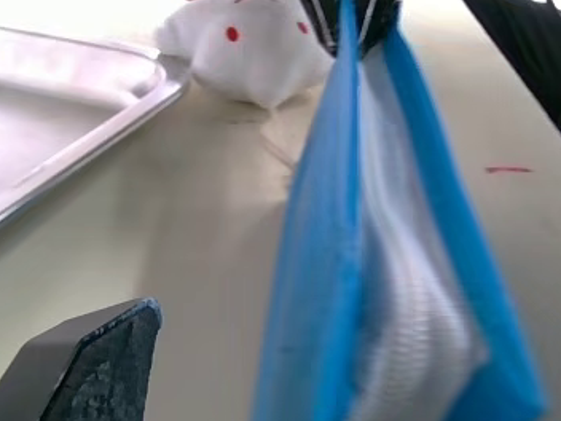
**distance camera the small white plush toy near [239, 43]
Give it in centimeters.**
about 29.6 cm

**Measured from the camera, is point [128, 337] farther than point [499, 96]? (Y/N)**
N

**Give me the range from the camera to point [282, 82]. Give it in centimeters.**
about 30.5 cm

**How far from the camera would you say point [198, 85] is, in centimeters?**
about 33.9 cm

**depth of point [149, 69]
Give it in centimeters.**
about 31.0 cm

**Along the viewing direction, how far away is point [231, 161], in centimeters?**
about 27.9 cm

